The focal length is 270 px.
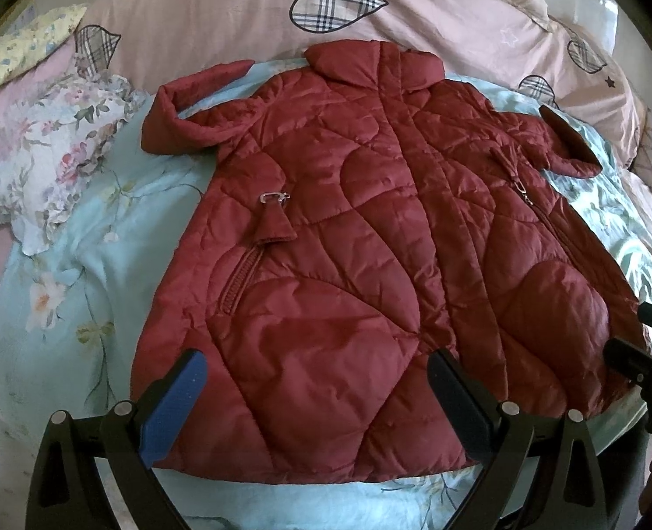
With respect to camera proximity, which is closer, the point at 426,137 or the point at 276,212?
the point at 276,212

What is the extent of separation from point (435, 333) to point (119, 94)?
2.334 ft

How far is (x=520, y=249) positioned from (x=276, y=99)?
372 mm

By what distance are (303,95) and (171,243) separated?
29.2 cm

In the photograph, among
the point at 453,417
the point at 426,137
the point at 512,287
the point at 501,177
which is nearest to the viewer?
the point at 453,417

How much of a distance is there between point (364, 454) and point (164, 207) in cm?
32.7

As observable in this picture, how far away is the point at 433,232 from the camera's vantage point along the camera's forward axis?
231 millimetres

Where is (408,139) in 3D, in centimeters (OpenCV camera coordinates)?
(11.0, -16.6, 32.1)

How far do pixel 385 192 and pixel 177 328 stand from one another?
219mm

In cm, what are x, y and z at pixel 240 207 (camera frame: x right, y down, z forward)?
(-8.2, -5.6, 24.8)

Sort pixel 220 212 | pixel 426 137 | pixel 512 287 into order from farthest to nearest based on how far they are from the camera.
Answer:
pixel 426 137 → pixel 220 212 → pixel 512 287

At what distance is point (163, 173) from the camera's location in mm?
321

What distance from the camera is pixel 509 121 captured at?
33.2cm

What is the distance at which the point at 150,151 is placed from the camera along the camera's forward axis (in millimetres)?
333

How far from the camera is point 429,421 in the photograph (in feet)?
0.474

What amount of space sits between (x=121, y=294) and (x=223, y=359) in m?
0.151

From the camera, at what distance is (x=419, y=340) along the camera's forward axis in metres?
0.180

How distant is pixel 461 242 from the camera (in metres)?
0.222

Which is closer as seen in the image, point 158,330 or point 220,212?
point 158,330

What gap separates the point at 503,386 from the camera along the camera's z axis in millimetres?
147

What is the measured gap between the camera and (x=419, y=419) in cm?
14.5

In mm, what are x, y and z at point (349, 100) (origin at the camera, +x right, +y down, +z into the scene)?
(38, -254, 364)

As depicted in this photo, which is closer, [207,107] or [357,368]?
[357,368]
